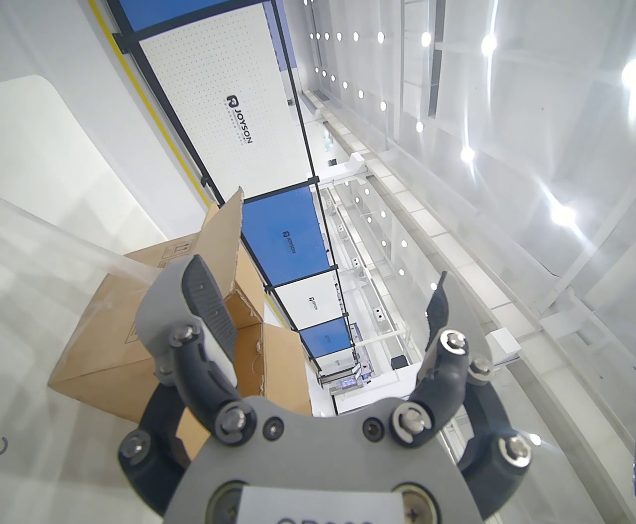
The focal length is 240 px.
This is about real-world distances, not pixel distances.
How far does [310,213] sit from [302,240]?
1.429 ft

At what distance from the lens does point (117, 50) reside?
1489 millimetres

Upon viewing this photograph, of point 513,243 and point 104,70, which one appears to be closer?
point 104,70

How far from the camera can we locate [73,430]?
0.858ft

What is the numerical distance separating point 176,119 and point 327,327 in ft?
13.451

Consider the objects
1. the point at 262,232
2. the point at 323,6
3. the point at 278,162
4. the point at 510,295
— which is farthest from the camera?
the point at 323,6

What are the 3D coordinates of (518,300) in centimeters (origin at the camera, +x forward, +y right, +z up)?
(500.6, 423.3, -84.2)

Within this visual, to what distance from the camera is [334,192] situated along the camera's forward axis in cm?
843.2

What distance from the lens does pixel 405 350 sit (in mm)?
7059

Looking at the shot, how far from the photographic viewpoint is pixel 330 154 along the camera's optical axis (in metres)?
8.074

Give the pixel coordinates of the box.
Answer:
(109, 331)

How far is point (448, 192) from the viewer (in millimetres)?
5829

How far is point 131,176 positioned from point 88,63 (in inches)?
26.01

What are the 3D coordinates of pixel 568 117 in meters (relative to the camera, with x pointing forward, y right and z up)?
(3.049, 3.513, 2.088)

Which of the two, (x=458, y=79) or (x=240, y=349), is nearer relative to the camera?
(x=240, y=349)

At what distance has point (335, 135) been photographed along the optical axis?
8.206 meters

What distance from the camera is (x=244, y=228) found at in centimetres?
289.2

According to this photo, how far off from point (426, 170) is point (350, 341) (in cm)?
474.9
